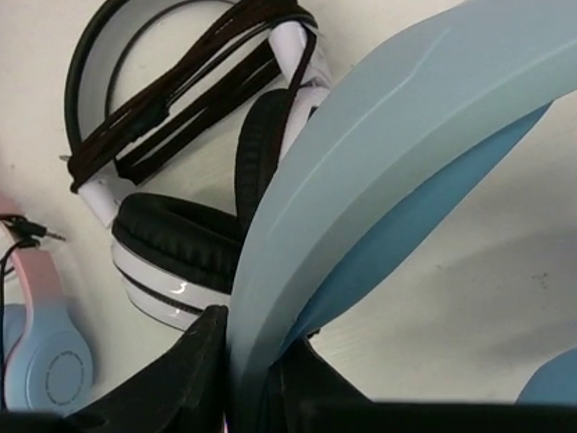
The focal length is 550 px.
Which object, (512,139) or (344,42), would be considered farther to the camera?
(344,42)

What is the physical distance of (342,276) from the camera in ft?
0.322

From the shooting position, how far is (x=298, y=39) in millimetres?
267

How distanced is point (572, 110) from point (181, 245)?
0.213m

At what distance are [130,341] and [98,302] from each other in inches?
1.37

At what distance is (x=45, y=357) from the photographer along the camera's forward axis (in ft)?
1.030

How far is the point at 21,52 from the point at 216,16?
140mm

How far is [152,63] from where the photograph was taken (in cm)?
34.3

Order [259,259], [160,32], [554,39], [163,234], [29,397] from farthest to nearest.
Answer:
1. [160,32]
2. [29,397]
3. [163,234]
4. [259,259]
5. [554,39]

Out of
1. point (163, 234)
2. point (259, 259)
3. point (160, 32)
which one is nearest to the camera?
point (259, 259)

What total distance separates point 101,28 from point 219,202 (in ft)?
0.398

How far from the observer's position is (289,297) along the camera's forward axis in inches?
3.74

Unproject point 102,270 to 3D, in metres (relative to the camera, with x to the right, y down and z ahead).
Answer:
(-0.126, 0.037, 0.362)

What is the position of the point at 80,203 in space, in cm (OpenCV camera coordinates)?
(-14.0, -0.8, 36.2)

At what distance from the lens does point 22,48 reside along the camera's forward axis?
363 millimetres

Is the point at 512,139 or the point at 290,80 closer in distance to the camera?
the point at 512,139

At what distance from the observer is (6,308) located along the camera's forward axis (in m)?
0.326

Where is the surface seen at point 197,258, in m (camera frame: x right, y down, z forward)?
(-0.041, 0.019, 0.244)

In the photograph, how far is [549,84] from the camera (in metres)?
0.081

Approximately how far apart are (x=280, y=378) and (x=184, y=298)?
16.6 centimetres

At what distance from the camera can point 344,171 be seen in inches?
3.57

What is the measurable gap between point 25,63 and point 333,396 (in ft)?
1.182

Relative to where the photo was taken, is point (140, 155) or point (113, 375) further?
point (113, 375)
